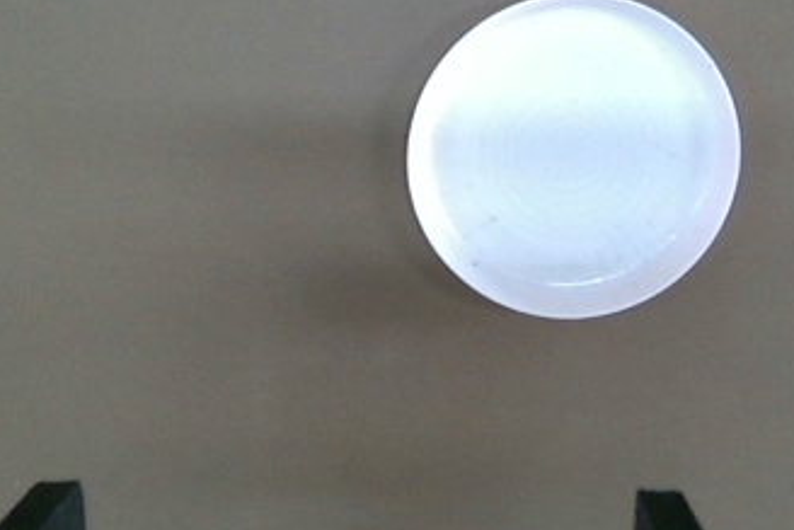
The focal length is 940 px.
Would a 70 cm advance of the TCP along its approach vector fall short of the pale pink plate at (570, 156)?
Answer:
no
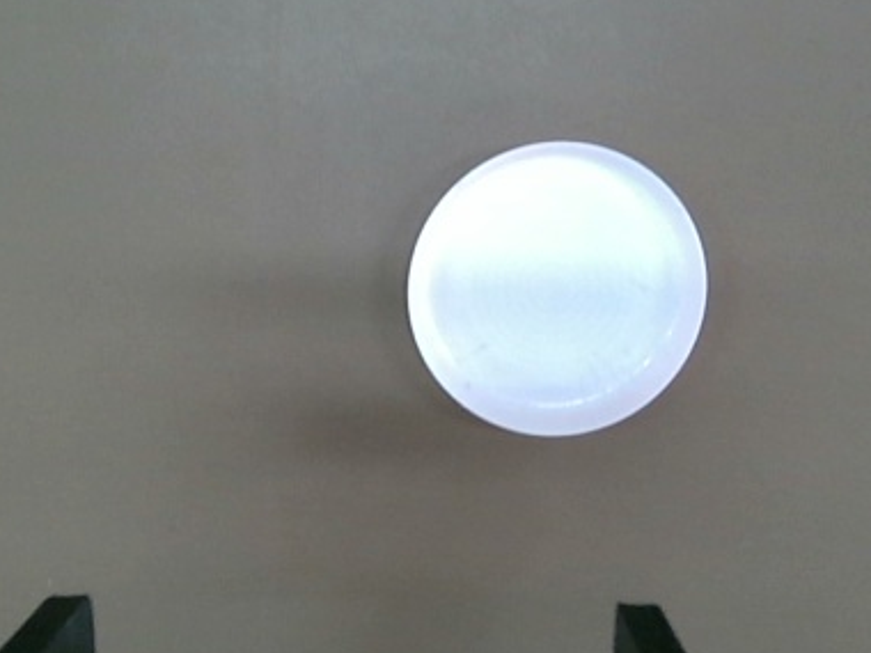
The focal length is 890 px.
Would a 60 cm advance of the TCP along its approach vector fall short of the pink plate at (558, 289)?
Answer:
no
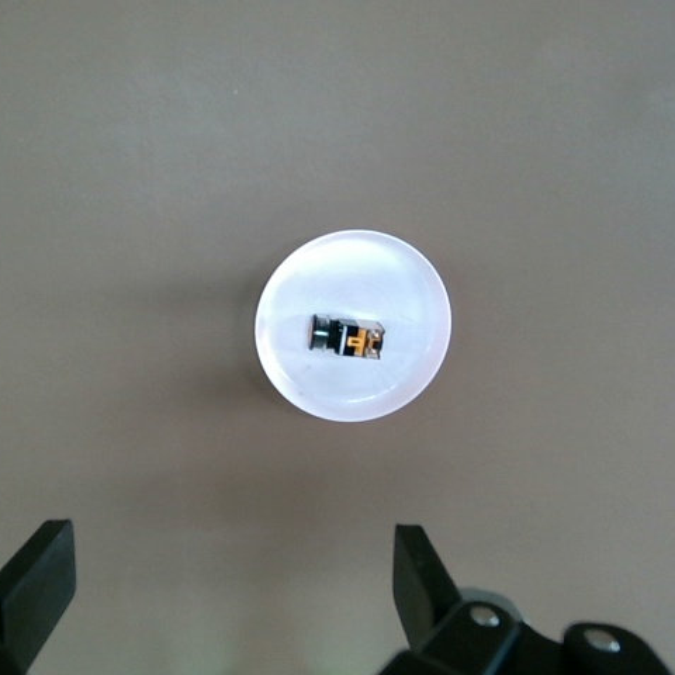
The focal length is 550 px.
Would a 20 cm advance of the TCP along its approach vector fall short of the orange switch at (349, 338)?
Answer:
yes
